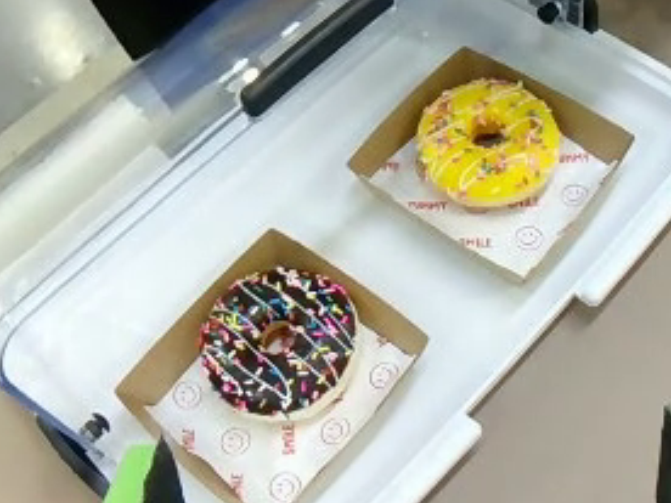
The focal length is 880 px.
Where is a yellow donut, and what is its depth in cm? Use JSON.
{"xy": [489, 139], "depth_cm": 57.8}
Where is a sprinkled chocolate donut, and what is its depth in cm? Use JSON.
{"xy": [278, 334], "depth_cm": 49.8}
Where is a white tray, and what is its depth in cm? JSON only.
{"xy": [74, 338], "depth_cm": 54.9}
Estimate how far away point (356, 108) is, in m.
0.63
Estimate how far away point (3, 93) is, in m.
1.96
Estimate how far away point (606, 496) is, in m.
0.47
